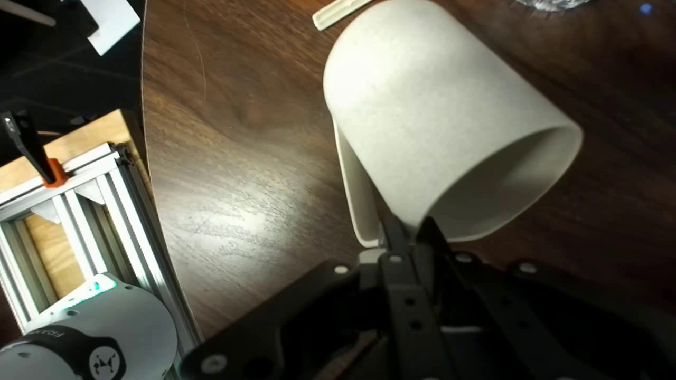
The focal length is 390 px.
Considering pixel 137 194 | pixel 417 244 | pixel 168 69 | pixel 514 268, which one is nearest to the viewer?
pixel 514 268

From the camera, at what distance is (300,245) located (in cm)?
26.1

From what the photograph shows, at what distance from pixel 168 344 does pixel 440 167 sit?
0.478 m

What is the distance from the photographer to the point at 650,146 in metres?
0.227

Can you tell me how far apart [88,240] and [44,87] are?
1.195 meters

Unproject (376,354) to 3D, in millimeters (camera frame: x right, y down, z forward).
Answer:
(8, 37, 89)

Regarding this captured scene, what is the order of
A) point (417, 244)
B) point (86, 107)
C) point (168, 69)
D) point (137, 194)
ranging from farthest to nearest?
1. point (86, 107)
2. point (137, 194)
3. point (168, 69)
4. point (417, 244)

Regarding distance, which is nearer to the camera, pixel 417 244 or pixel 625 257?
pixel 417 244

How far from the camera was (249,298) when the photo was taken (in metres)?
0.269

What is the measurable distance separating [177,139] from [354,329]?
202 mm

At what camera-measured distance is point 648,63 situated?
0.732 ft

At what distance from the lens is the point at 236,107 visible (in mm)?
259

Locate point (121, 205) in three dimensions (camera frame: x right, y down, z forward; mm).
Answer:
(-285, 16, 503)

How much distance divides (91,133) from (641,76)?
0.601 m

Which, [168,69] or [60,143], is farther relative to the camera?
[60,143]

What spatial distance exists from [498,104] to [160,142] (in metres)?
0.226

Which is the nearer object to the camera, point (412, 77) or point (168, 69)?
point (412, 77)

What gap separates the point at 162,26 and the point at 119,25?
124.8 centimetres

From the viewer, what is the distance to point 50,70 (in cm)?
135.1

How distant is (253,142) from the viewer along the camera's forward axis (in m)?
0.260

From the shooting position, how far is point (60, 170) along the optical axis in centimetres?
50.7

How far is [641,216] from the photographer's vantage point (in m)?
0.231

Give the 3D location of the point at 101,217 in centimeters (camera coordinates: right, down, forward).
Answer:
(-32.2, 3.3, 52.2)
